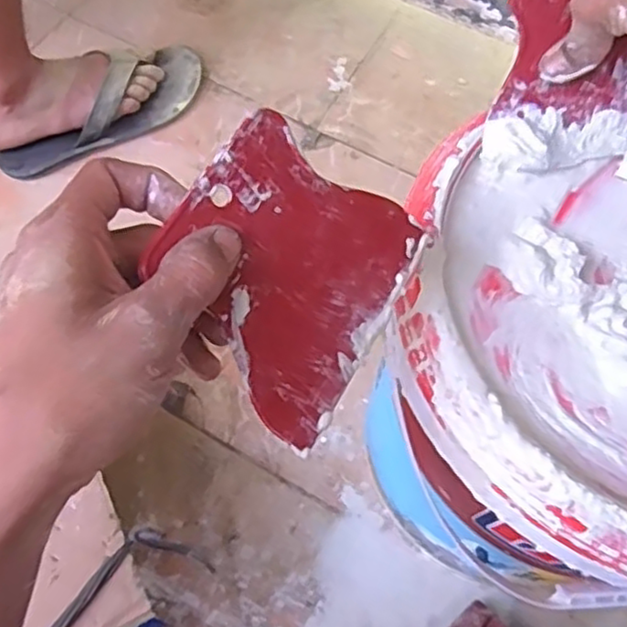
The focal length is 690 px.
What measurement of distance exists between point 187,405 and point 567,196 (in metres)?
0.45

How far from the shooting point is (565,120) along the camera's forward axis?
425 millimetres

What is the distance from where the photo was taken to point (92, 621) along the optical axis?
0.49m

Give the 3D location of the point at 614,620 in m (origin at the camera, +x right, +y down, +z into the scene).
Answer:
(0.271, 0.275, 0.660)

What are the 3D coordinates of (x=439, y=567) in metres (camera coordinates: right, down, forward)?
(0.118, 0.238, 0.678)

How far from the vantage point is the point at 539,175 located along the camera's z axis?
1.385 feet

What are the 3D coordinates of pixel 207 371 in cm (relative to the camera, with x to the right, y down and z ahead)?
(-4.5, 2.4, 29.0)

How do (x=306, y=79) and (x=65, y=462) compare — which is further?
(x=306, y=79)

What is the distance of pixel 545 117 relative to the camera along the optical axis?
0.42 meters

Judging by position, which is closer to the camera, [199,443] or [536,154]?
[536,154]

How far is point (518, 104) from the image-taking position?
41.6cm

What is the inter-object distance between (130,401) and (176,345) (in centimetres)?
2.5

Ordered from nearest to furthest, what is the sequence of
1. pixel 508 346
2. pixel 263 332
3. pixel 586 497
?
pixel 263 332 < pixel 586 497 < pixel 508 346

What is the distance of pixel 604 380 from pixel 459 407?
3.20 inches

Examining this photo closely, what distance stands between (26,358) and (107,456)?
4.3 cm

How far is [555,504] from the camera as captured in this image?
13.42 inches

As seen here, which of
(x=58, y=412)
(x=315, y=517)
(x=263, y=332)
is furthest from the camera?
(x=315, y=517)

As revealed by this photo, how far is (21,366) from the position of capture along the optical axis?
223 mm

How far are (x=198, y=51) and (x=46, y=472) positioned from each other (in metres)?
0.81

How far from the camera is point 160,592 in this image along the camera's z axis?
645mm

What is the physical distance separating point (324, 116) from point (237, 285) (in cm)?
64.9

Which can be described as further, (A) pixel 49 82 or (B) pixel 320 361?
(A) pixel 49 82

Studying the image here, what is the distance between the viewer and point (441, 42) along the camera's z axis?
36.31 inches
